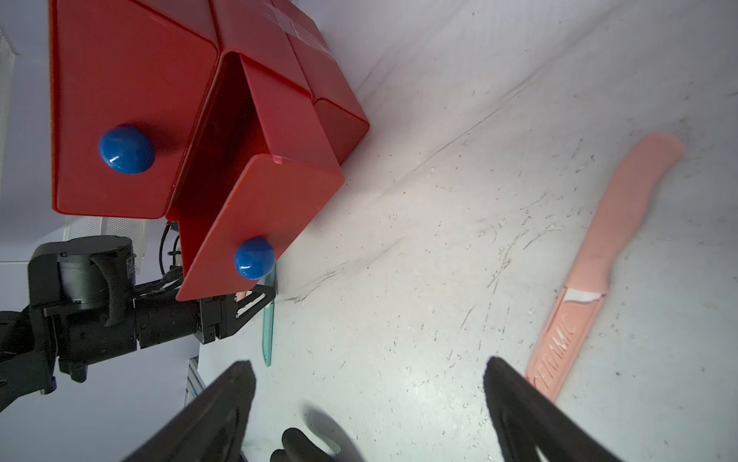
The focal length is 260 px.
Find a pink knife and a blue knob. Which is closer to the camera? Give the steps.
Pink knife: pixel (657, 153), depth ~ 13.5 cm
Blue knob: pixel (127, 148), depth ~ 17.9 cm
Comparison: 13.5 < 17.9
Answer: pink knife
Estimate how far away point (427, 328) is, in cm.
22.3
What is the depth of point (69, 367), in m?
0.25
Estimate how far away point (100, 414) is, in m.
0.55
